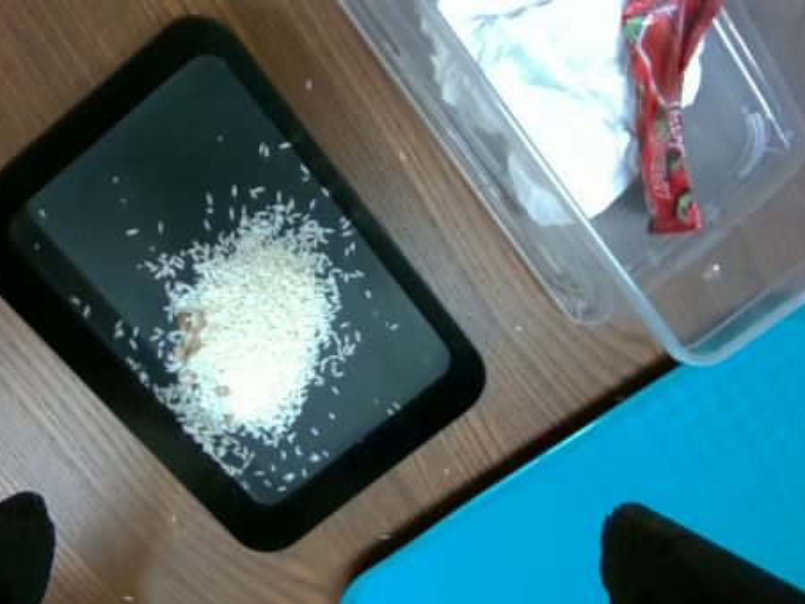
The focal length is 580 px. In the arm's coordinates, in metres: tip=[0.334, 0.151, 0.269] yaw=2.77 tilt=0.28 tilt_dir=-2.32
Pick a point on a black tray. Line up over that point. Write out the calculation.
Black tray: at (157, 143)
Going straight down, the gripper lands at: (284, 292)
Gap right in the picture ≈ -0.074 m
Gap up in the picture ≈ 0.089 m
Picture right, in the arm's axes = (cos(yaw), sin(yaw)) = (cos(2.77), sin(2.77)) = (-0.932, 0.363)
Picture up, in the arm's axes = (-sin(yaw), cos(yaw)) = (-0.363, -0.932)
Move = gap right × picture right + gap up × picture up = -0.074 × (-0.932, 0.363) + 0.089 × (-0.363, -0.932) = (0.037, -0.110) m
Goal = tip + move = (0.334, 0.151) + (0.037, -0.110) = (0.371, 0.041) m
Distance to move = √(0.037² + (-0.110)²) = 0.116 m
Lined up to begin with (within 0.02 m)? 0.116 ≥ 0.02, so no
